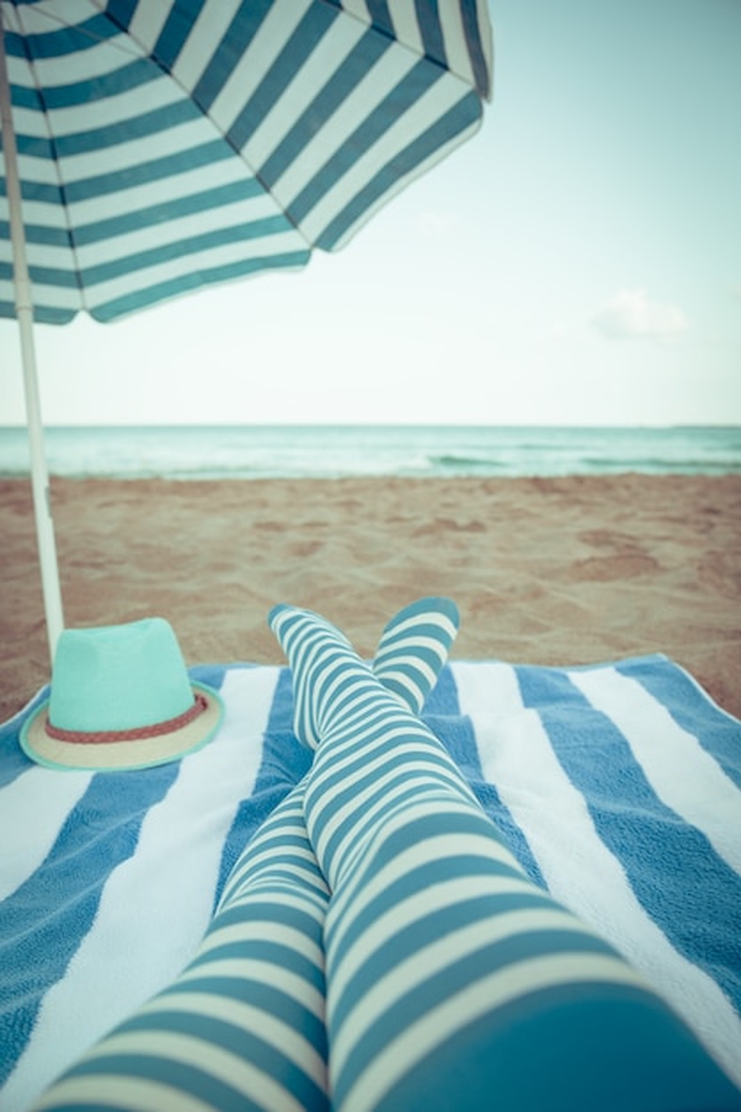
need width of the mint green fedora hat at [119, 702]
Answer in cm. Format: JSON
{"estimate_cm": 25.7}

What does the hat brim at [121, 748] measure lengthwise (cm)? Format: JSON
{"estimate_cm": 26.3}

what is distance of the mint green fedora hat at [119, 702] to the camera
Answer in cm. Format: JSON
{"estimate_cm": 89.8}

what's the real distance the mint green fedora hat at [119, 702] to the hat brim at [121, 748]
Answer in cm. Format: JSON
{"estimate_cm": 6.3}

